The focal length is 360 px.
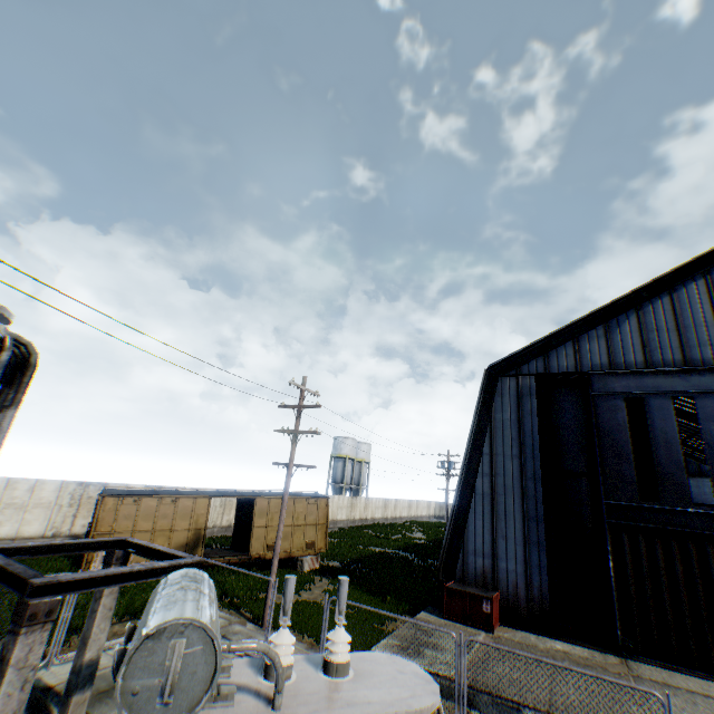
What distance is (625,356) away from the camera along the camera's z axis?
52.0 ft

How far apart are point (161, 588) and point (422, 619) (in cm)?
1322

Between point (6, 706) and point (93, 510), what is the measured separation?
866 inches

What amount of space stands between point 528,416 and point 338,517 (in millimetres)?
34446

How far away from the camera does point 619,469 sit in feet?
47.4

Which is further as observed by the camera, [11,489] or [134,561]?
[11,489]

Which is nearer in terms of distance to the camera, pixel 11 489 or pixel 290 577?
pixel 290 577

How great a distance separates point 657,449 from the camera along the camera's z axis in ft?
46.3

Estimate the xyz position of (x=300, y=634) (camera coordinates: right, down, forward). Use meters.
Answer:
(-2.06, 10.14, 13.06)

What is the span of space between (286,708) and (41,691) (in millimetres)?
8865

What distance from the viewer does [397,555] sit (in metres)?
31.0

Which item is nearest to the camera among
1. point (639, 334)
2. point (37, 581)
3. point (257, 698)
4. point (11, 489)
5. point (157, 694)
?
point (157, 694)

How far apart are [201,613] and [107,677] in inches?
360

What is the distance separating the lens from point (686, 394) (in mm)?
14258

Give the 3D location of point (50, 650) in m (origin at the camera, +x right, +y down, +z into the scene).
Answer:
(-7.72, 7.41, 9.00)

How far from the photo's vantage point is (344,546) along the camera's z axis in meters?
30.6

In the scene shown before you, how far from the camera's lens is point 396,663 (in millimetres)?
4820

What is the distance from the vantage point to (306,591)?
1803 centimetres

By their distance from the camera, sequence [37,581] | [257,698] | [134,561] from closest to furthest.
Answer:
[257,698] < [37,581] < [134,561]

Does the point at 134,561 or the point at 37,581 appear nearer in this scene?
the point at 37,581

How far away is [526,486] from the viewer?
1591 centimetres

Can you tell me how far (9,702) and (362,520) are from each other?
4985 centimetres

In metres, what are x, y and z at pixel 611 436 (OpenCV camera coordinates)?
(10.67, 3.34, 14.94)
